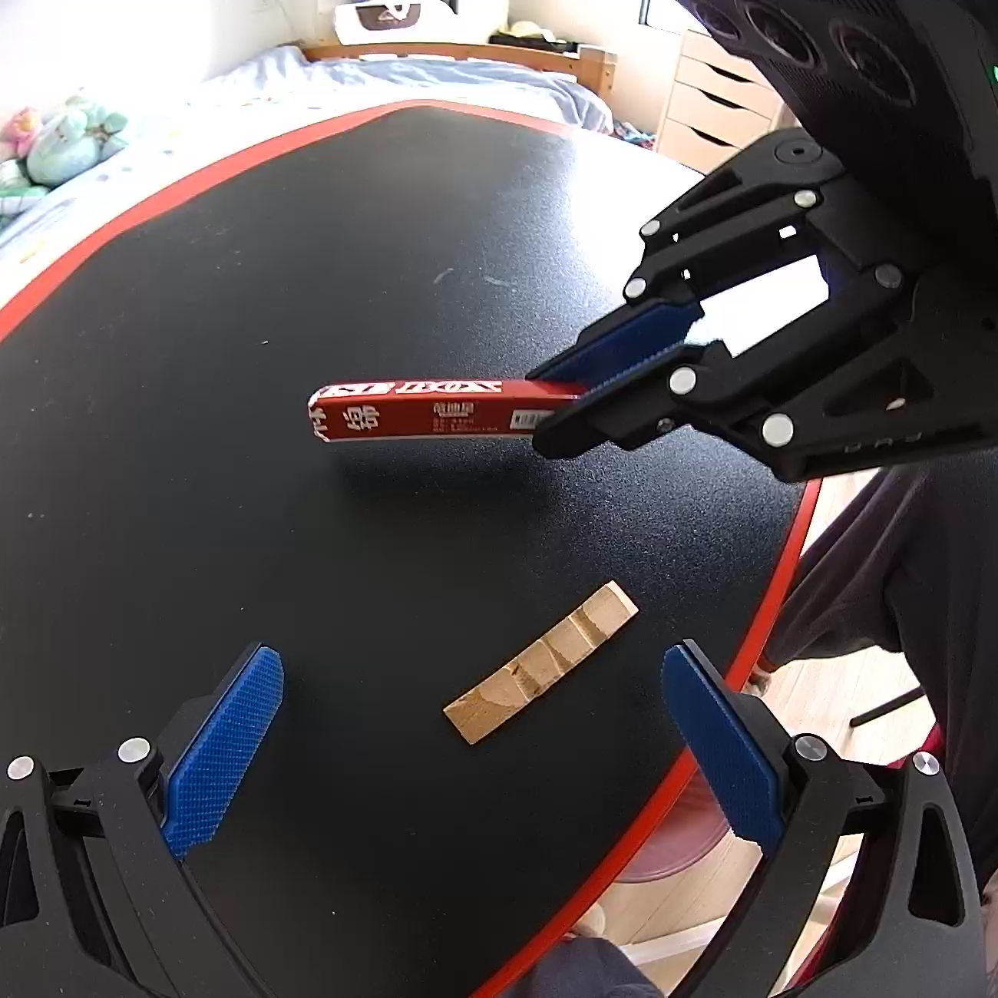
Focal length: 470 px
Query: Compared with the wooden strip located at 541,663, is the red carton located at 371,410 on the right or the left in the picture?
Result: left
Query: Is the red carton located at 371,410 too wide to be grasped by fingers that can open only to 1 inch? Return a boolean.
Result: false
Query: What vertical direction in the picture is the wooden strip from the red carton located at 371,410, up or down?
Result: down
